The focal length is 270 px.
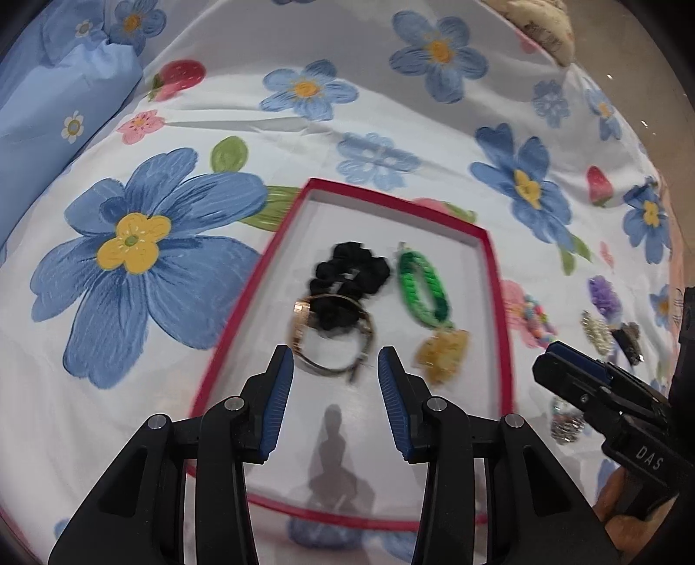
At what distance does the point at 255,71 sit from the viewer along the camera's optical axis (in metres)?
0.318

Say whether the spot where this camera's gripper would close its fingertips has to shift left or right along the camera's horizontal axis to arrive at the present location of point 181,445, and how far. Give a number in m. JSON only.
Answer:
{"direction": "left", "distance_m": 0.046}

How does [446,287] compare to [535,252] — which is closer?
[446,287]

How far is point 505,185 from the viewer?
37.0cm

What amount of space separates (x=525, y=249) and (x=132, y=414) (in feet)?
1.503

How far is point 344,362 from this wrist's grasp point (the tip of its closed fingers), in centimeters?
6.3

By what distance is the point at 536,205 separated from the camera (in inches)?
14.89

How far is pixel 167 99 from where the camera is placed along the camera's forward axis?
0.983 feet

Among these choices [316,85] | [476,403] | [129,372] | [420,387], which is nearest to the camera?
[420,387]

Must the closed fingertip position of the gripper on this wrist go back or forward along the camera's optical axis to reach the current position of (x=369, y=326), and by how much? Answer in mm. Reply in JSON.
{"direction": "forward", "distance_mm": 66}

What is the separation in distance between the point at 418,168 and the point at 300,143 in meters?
0.164

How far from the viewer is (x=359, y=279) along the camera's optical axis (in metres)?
0.219

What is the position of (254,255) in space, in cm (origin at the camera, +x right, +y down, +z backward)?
(-7.0, -2.6, -22.5)

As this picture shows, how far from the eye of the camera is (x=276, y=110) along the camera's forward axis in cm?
31.7

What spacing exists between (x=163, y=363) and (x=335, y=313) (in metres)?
0.133

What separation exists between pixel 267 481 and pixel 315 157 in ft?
1.119

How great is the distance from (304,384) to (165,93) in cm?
50.0

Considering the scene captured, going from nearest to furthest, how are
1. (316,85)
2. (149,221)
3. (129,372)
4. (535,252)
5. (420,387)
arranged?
1. (420,387)
2. (129,372)
3. (149,221)
4. (535,252)
5. (316,85)

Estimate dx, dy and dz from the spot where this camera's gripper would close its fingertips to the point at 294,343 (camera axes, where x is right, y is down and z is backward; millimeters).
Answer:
(-27, 4, -45)

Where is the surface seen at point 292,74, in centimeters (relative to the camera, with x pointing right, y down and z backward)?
(-6.6, -33.3, -32.1)

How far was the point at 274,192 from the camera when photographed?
0.888 feet

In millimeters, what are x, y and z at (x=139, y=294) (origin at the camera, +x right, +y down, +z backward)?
(-164, 7, -182)

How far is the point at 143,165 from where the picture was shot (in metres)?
0.249

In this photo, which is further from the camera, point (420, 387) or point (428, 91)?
point (428, 91)

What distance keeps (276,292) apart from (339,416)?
0.107 meters

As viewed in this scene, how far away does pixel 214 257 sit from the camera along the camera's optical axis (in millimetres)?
212

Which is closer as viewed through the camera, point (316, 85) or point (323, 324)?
point (323, 324)
